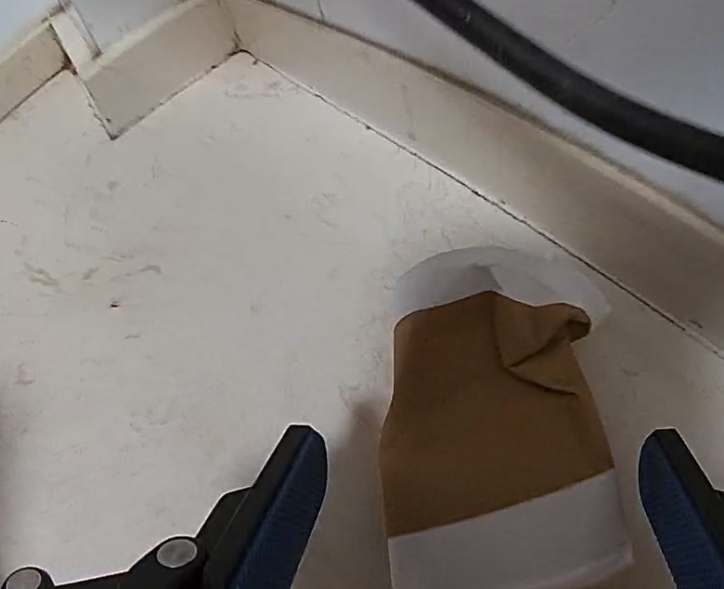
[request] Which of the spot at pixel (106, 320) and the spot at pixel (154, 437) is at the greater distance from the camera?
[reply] spot at pixel (106, 320)
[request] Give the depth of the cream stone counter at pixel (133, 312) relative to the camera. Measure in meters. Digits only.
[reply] 0.193
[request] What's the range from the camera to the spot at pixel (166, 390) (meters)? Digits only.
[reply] 0.172
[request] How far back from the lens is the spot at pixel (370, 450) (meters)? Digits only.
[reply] 0.146
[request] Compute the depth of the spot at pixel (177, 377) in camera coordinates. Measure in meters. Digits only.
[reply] 0.173
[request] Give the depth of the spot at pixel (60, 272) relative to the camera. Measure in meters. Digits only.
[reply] 0.216
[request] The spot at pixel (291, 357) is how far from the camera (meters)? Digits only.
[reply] 0.168
